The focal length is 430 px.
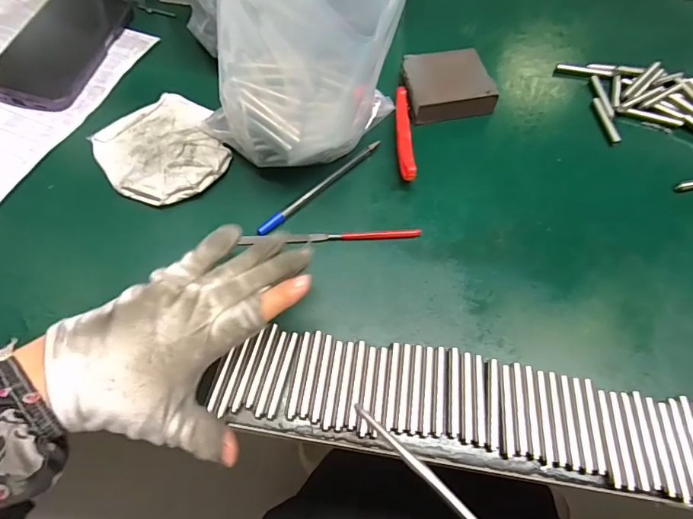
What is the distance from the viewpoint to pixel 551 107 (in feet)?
1.425

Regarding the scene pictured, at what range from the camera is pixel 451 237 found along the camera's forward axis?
0.352m

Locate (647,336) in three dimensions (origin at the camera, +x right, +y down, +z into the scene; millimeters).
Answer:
(223, 57, 318)

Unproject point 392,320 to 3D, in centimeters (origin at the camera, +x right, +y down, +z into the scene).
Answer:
(3.4, 4.5, 31.5)

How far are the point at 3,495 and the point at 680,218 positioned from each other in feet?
1.630

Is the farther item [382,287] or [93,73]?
[93,73]

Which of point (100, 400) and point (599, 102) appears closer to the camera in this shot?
point (100, 400)

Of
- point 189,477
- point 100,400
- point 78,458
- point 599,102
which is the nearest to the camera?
point 100,400

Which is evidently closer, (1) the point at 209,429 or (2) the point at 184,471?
(1) the point at 209,429

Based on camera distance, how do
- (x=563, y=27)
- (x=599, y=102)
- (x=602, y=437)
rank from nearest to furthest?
1. (x=602, y=437)
2. (x=599, y=102)
3. (x=563, y=27)

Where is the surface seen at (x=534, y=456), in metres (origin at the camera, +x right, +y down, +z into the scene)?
(0.118, 0.124, 0.270)

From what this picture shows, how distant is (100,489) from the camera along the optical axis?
33.22 inches

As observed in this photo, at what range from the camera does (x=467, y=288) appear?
331mm

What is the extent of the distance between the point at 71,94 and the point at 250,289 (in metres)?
0.316

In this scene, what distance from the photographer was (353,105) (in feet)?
1.158

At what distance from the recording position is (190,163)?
14.23 inches

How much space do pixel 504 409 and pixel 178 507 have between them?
2.878ft

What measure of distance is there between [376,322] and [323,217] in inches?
4.05

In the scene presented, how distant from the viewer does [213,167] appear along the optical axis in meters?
0.366

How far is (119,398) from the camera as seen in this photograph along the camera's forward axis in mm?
223

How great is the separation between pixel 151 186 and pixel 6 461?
0.219 m

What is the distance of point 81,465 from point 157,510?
17.8 cm

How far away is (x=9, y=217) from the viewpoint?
353 mm
